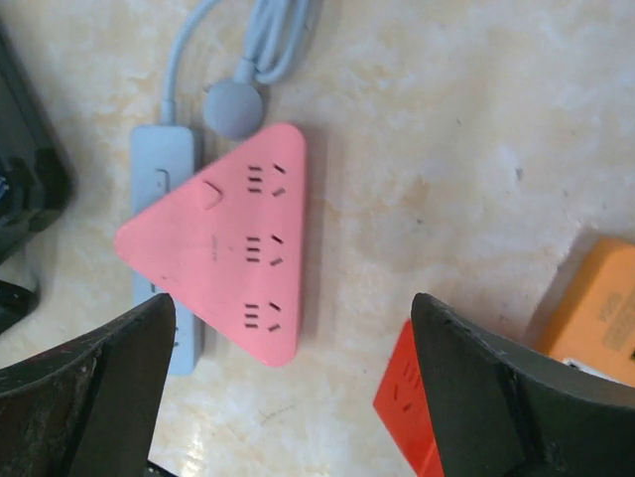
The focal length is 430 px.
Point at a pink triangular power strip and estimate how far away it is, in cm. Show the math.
Position in the image: (210, 242)
Opposite edges: (193, 310), (305, 160)
Size in pixels = sqrt((305 - 193)^2 + (310 - 160)^2) = 187 px
Real size ≈ 11.5 cm
Distance from the camera = focal length * real size / size in pixels = 430 * 11.5 / 187 = 26.4 cm
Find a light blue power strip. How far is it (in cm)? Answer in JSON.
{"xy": [164, 153], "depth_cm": 28.3}
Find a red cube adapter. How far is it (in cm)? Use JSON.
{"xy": [400, 404], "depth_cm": 22.0}
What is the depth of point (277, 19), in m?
0.27
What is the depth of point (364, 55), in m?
0.26
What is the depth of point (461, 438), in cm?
10.2
